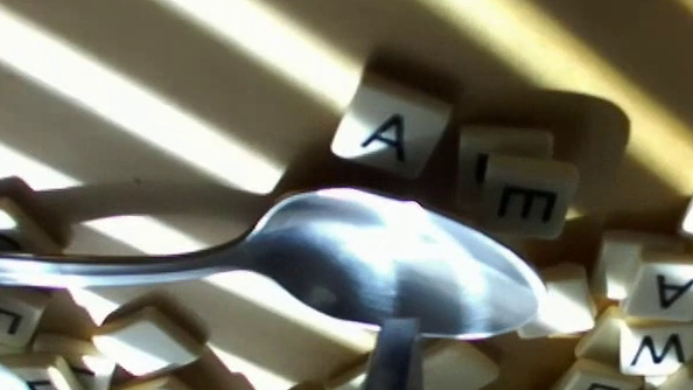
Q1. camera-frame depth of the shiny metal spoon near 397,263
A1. Around 182 millimetres.

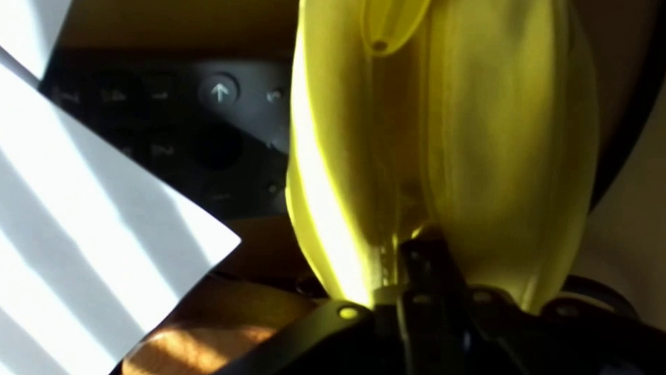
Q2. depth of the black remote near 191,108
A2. Around 124 millimetres.

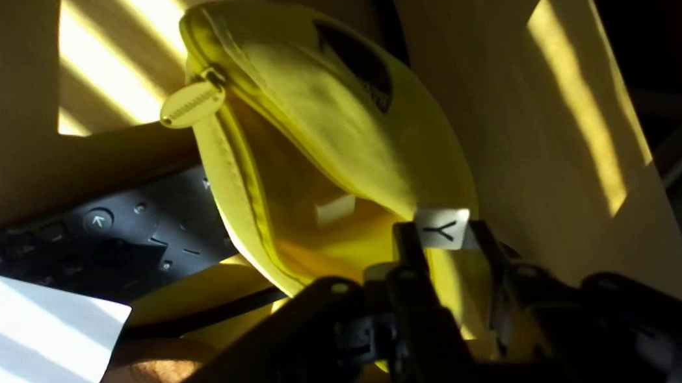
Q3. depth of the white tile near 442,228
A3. Around 163 millimetres.

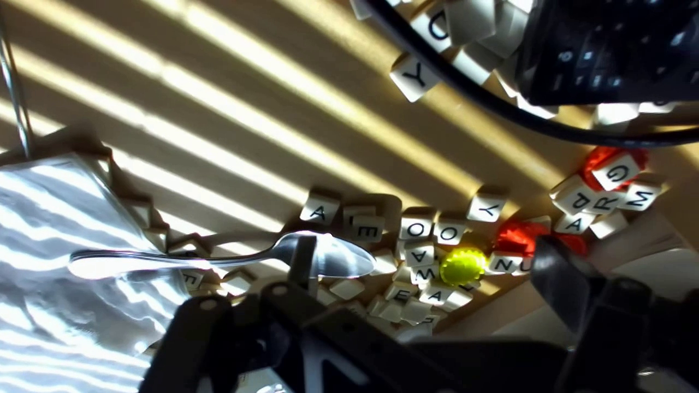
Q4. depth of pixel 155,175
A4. Around 218 millimetres.

